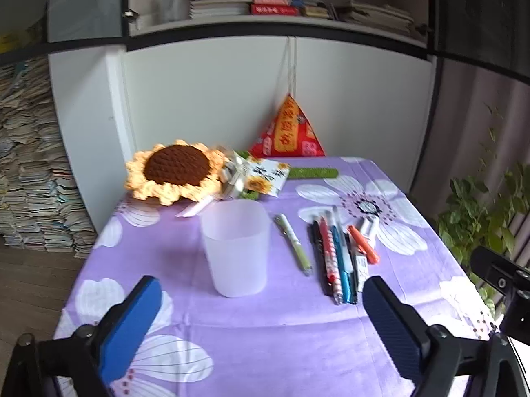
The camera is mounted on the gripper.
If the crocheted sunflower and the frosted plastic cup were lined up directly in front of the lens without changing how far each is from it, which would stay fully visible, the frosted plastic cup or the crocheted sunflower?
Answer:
the frosted plastic cup
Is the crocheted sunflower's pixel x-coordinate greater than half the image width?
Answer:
no
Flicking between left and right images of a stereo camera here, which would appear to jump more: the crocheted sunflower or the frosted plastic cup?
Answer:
the frosted plastic cup
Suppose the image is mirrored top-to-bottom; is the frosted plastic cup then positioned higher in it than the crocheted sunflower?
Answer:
yes
